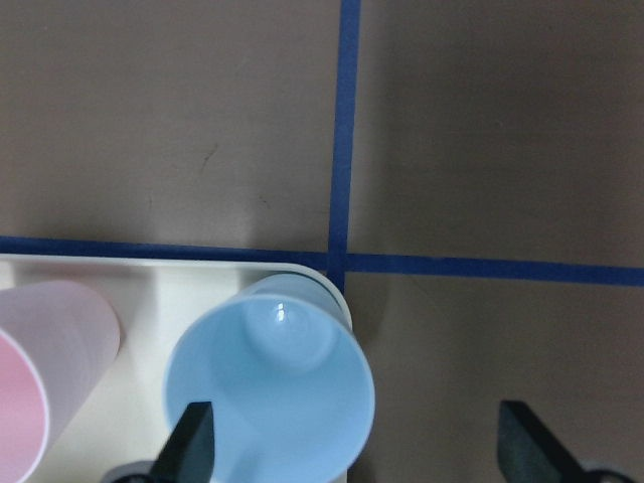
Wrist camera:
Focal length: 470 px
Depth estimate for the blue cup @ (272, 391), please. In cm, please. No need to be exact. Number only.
23

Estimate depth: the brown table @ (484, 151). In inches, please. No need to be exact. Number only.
9

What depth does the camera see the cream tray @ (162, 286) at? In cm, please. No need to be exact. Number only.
25

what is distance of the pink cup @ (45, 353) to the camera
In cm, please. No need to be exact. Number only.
18

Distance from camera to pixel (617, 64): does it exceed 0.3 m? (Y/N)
N

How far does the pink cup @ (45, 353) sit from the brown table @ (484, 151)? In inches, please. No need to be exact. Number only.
8

